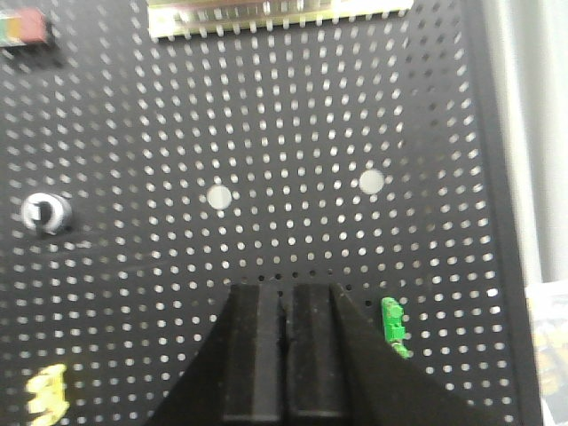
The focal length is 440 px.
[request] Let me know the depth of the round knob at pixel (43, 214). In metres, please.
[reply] About 0.40m.
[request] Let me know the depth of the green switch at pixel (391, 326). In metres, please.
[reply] About 0.37m.
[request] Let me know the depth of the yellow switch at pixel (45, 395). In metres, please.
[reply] About 0.37m.
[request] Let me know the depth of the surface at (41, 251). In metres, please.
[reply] About 0.40m.
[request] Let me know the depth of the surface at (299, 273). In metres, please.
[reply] About 0.40m.
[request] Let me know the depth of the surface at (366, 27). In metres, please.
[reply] About 0.41m.
